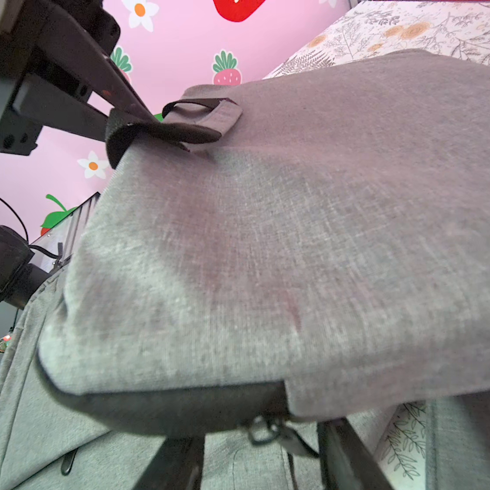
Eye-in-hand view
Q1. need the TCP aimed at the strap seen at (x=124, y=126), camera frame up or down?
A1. Up

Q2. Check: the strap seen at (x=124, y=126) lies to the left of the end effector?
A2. Yes

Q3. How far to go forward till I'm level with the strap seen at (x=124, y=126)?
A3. 9.1cm

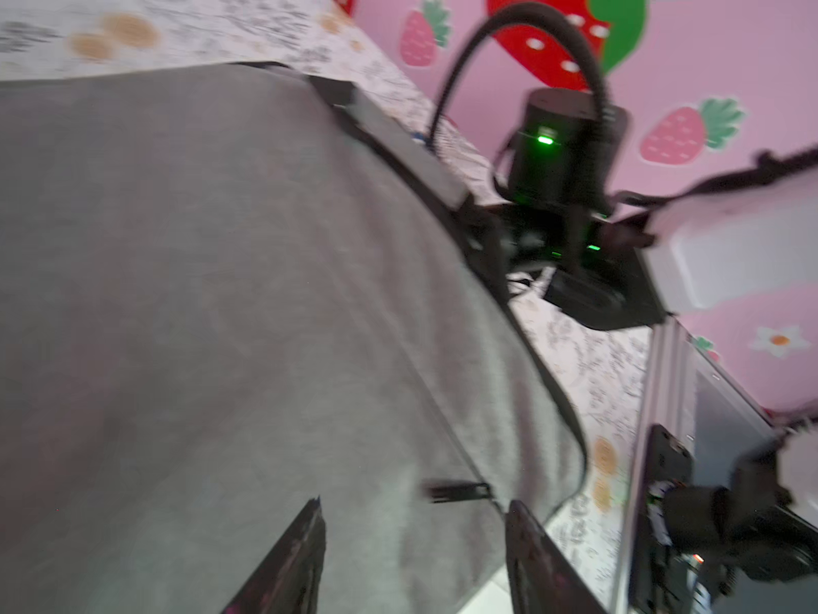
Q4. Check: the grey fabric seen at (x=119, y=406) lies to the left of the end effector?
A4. Yes

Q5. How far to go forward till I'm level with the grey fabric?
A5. 7.8cm

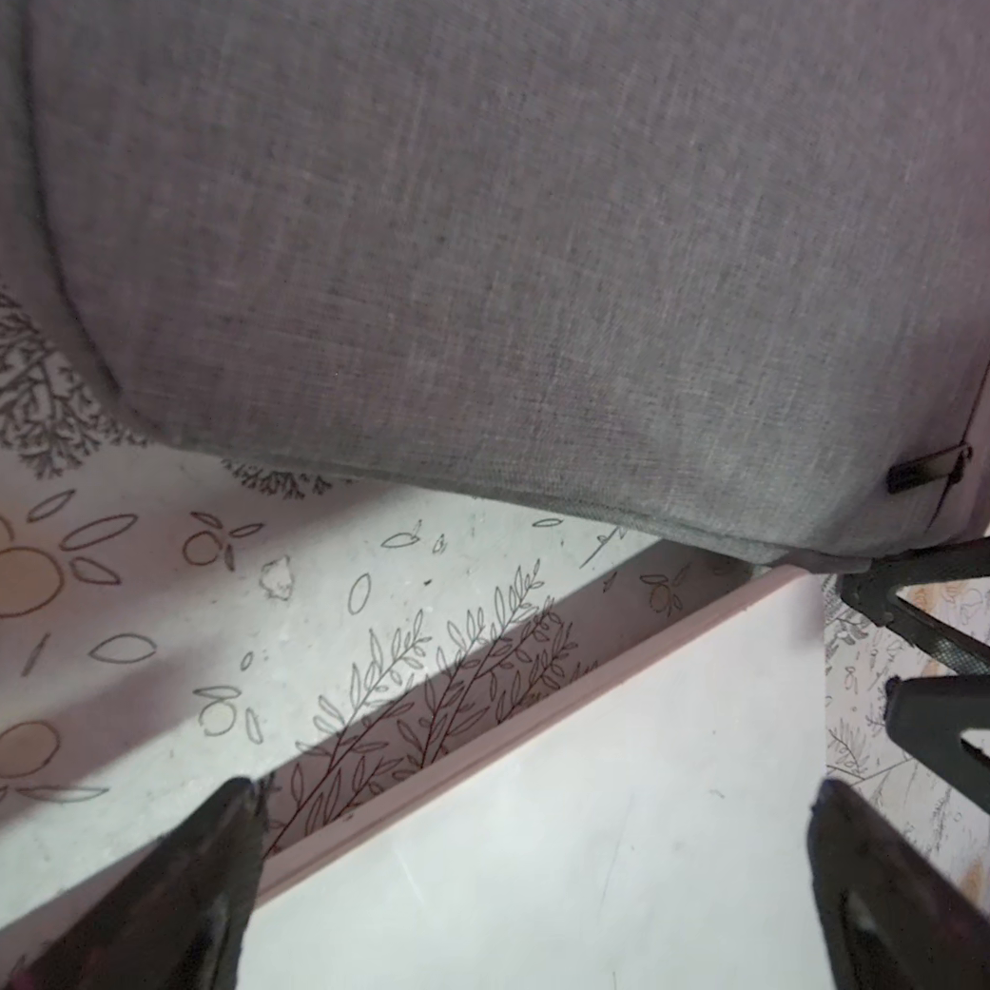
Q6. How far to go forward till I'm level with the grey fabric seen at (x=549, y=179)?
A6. 4.5cm

